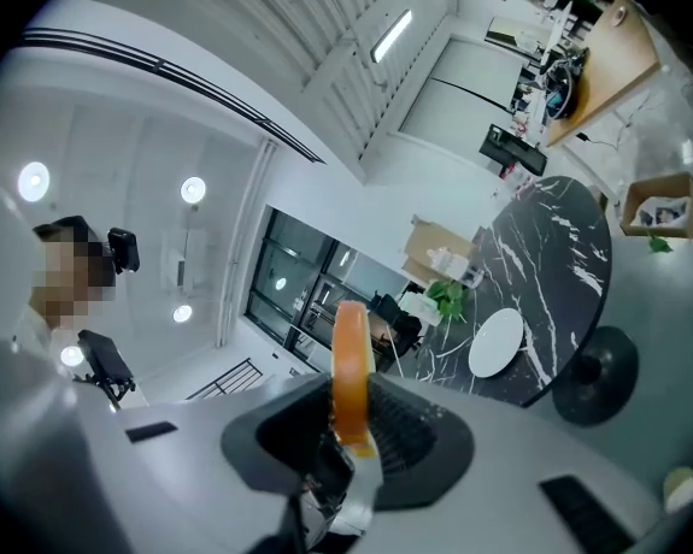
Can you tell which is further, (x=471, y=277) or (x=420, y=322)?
(x=420, y=322)

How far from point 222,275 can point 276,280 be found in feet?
5.491

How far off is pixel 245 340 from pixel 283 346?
1449mm

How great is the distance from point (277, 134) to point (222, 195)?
2.375m

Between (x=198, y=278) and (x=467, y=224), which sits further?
(x=198, y=278)

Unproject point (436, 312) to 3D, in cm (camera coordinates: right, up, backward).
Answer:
(38.5, -14.9, -72.1)

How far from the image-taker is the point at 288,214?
400.6 centimetres

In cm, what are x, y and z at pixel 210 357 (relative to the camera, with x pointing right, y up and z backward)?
(-436.0, -251.1, -472.7)

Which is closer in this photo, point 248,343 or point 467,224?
point 467,224

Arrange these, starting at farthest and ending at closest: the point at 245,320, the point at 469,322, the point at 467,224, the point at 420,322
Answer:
the point at 245,320, the point at 467,224, the point at 420,322, the point at 469,322

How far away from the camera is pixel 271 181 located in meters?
4.037

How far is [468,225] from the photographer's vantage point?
2.751 meters

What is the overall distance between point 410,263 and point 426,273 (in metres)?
0.340

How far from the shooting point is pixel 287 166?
150.32 inches

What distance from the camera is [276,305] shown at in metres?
5.014

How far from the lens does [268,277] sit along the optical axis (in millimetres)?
4986

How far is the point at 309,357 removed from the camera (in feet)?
15.877

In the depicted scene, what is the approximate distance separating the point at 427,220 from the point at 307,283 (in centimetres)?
291.7

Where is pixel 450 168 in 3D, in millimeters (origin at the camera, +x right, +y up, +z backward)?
(1810, 1941, -2710)

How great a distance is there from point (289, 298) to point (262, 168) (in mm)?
3340

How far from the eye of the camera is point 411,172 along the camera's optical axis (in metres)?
2.964

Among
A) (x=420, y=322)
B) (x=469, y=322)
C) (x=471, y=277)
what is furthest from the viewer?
(x=420, y=322)

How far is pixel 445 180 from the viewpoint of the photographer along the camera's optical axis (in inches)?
109.18
